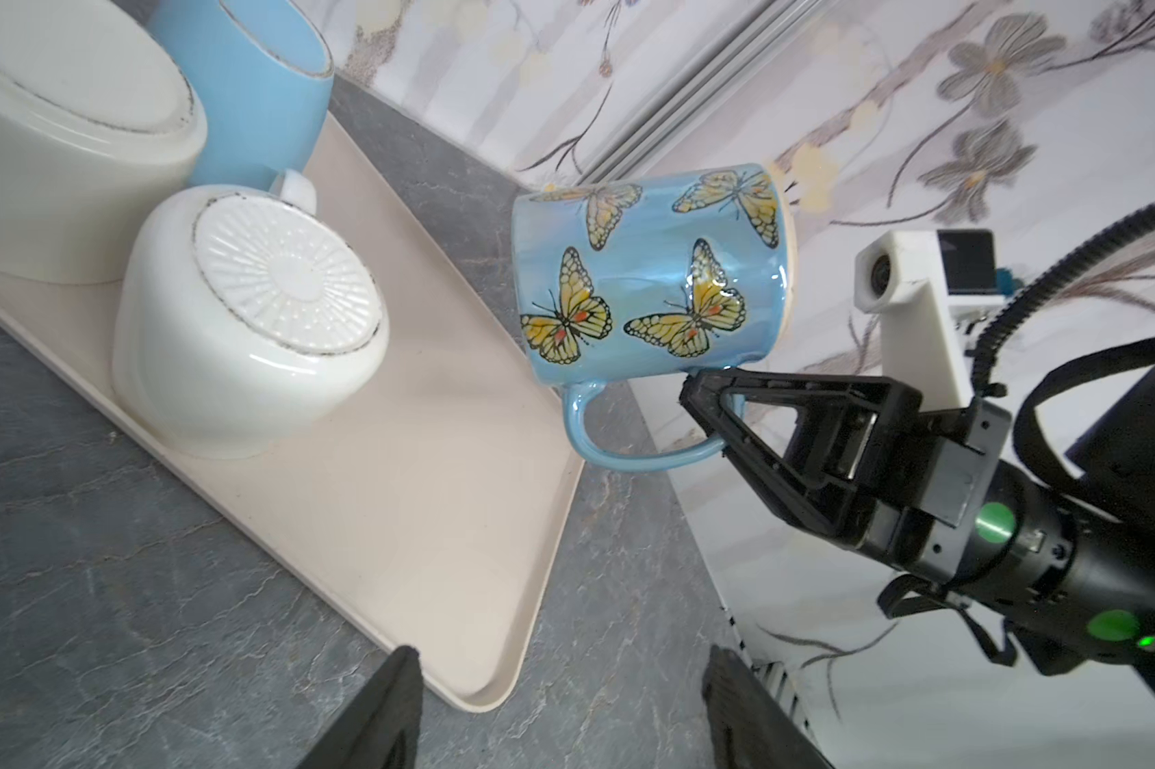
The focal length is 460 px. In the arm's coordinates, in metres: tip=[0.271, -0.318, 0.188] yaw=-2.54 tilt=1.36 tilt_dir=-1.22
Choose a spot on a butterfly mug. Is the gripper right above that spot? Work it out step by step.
Butterfly mug: at (650, 284)
Going straight down, the gripper lands at: (221, 766)
Offset right in the picture ≈ 0.020 m
Offset up in the picture ≈ 0.130 m
Picture right, in the arm's axes = (cos(yaw), sin(yaw)) = (cos(-2.54), sin(-2.54)) = (-0.824, -0.566)
Picture up, in the arm's axes = (-sin(yaw), cos(yaw)) = (0.566, -0.824)
Move = offset right * picture right + offset up * picture up = 0.020 * (-0.824, -0.566) + 0.130 * (0.566, -0.824) = (0.057, -0.118) m
New position = tip + move = (0.271, -0.318) + (0.057, -0.118) = (0.328, -0.436) m
Distance to move = sqrt(0.057^2 + (-0.118)^2) = 0.131 m
Lined up (within 0.02 m)? 0.131 >= 0.02, so no
